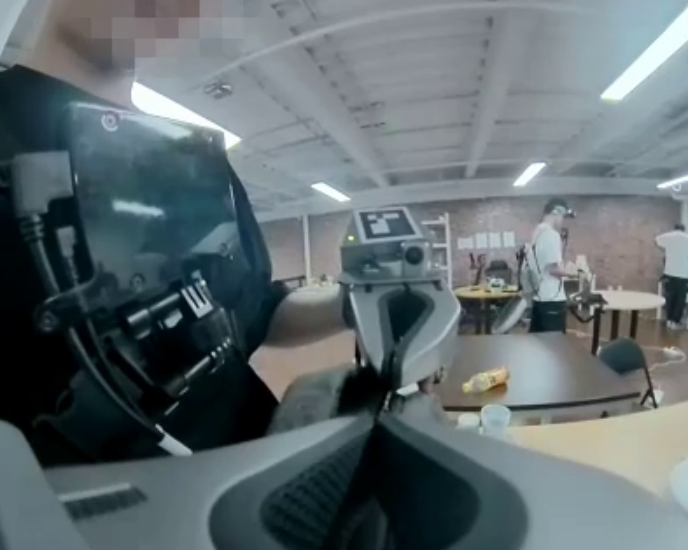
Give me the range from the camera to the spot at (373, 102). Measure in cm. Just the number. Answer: 270.6
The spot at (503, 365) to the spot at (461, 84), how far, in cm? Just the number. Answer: 278.5
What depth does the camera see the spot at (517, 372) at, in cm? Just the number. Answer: 94.4
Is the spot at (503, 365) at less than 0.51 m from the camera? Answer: Nope
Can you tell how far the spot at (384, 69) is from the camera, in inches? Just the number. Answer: 84.3
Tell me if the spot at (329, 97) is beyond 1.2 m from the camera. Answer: Yep
